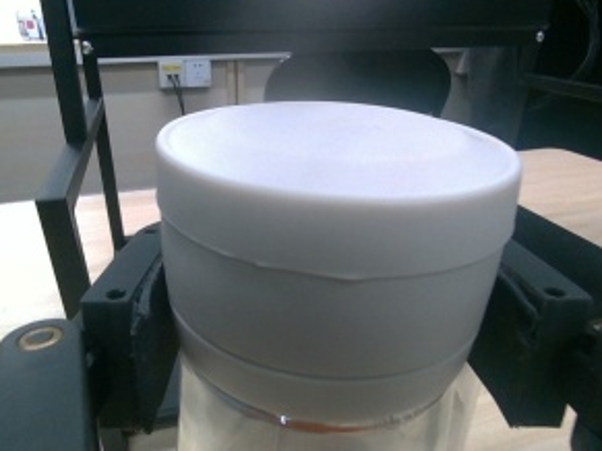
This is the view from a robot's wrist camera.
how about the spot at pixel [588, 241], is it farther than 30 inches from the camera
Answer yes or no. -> No
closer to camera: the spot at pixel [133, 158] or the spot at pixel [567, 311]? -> The spot at pixel [567, 311]
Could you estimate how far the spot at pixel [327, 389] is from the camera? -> 2.7 inches
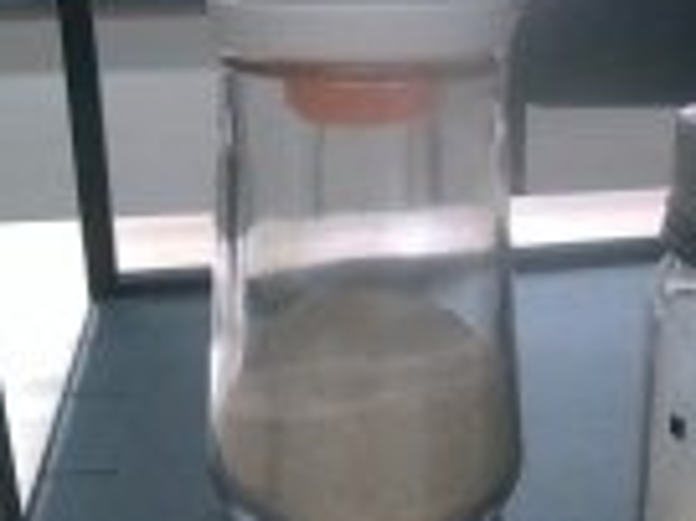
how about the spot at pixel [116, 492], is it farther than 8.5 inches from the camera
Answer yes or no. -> Yes
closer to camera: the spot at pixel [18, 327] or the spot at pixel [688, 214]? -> The spot at pixel [688, 214]
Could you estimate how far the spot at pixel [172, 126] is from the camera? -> 70.5 inches
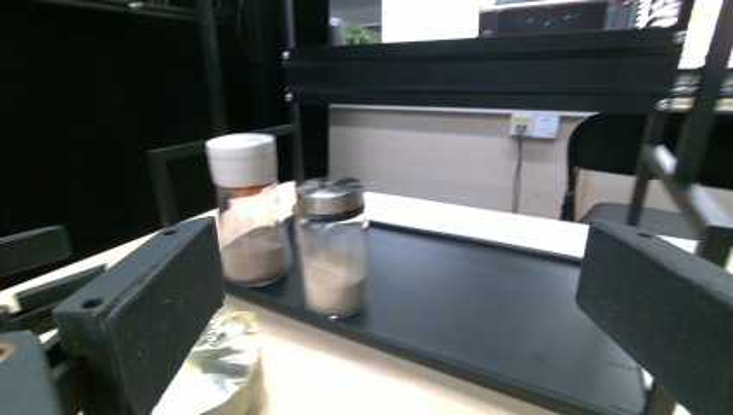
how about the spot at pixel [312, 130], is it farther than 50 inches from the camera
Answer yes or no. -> Yes
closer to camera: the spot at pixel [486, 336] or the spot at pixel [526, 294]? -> The spot at pixel [486, 336]
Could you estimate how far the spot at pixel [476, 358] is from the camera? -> 12.0 inches
